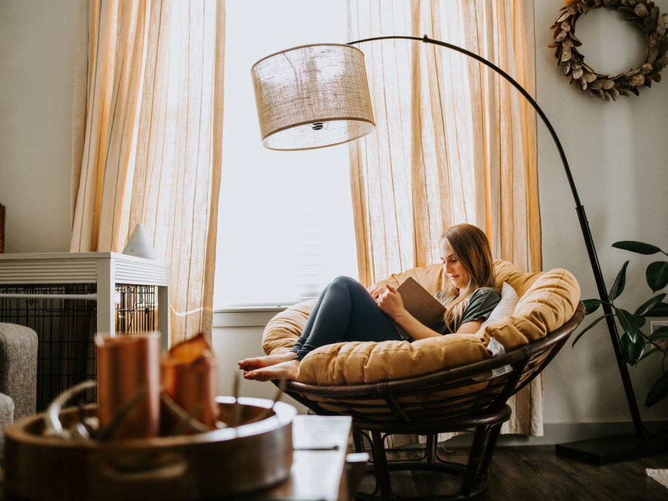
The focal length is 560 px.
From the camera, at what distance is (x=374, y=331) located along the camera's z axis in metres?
2.09

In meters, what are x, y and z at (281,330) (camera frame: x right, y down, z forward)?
(-0.20, 0.30, 2.09)

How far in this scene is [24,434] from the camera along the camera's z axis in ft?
2.07

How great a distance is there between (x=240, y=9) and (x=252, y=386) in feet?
6.26

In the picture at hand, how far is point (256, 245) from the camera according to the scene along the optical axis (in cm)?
277

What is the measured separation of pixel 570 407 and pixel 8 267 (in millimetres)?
2448

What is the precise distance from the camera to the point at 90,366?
2.47 metres

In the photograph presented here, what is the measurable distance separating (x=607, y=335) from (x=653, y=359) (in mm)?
234

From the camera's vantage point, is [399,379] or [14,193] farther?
[14,193]

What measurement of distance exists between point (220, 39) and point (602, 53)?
1837 millimetres

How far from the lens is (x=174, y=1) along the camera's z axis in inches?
106

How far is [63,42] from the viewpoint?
2.78 metres

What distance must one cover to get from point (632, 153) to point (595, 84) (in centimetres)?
37

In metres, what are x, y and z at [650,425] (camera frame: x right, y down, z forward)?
(1.45, 0.80, 2.59)

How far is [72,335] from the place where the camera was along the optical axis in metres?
2.48

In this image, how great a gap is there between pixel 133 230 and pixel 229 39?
3.59 ft

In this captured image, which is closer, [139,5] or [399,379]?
[399,379]

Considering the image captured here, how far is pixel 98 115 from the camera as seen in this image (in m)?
2.62

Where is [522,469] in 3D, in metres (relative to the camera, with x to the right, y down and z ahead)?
(0.74, 0.86, 2.20)

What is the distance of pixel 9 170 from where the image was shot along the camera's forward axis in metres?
2.76
